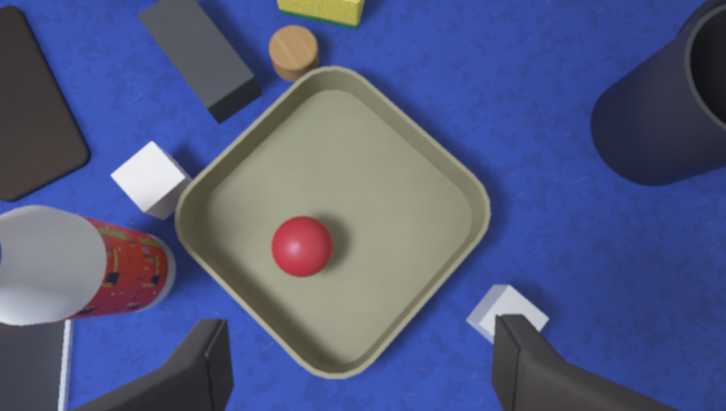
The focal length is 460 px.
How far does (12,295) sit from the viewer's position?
0.19m

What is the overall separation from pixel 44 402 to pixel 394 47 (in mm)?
365

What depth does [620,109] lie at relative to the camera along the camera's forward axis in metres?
0.33

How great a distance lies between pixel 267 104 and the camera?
362 mm

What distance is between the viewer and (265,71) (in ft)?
1.20

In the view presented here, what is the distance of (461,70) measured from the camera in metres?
0.38

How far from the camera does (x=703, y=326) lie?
348mm

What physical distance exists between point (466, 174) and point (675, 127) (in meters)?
0.13

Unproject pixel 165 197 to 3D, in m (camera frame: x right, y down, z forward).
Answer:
(-0.138, -0.006, 0.314)

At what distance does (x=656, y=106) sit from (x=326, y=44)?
0.791ft

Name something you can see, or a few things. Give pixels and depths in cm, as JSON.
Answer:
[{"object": "phone", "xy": [10, 378], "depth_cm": 31.0}, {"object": "cylinder", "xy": [293, 52], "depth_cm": 34.5}, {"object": "bottle", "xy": [36, 265], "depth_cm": 19.6}, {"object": "tray", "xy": [364, 203], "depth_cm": 34.9}, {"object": "block", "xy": [499, 305], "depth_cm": 31.0}, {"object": "ball", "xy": [302, 246], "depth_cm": 29.8}]

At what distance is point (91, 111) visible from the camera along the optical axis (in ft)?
1.16

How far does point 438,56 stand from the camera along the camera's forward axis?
37.6 centimetres

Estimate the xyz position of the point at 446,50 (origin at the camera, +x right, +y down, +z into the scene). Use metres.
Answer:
(0.069, -0.128, 0.378)
